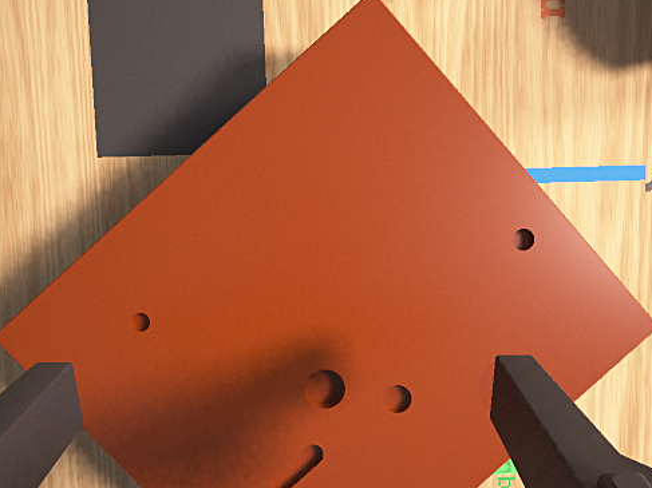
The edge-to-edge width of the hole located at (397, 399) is 0.4 inches.
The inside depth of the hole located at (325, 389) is 0.2 inches.
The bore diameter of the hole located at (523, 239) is 0.3 inches.
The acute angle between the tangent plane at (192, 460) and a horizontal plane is 0 deg.
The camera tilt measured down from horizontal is 87 deg.
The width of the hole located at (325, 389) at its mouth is 0.5 inches.
